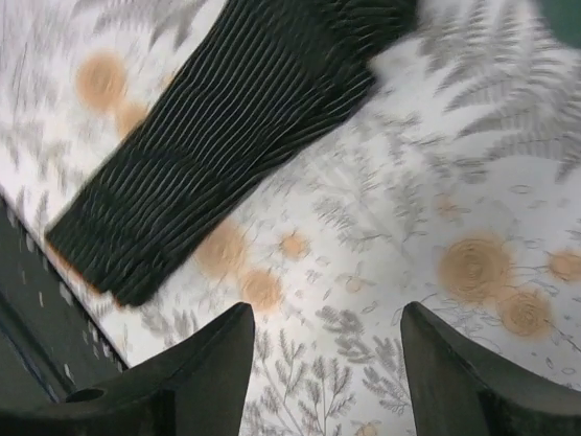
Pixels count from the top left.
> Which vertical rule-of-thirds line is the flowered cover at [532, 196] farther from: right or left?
left
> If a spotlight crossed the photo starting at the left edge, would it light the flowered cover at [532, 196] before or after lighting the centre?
after
